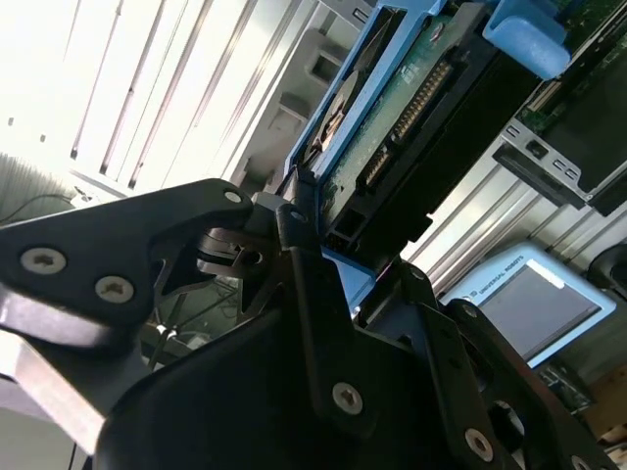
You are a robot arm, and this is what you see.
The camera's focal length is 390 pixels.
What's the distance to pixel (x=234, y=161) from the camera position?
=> around 0.509 m
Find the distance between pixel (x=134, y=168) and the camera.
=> around 0.519 m
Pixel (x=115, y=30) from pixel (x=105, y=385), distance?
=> around 0.484 m
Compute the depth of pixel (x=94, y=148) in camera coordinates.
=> around 0.504 m
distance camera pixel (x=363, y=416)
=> around 0.064 m
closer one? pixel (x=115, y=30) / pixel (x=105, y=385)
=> pixel (x=105, y=385)
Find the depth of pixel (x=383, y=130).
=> around 0.123 m
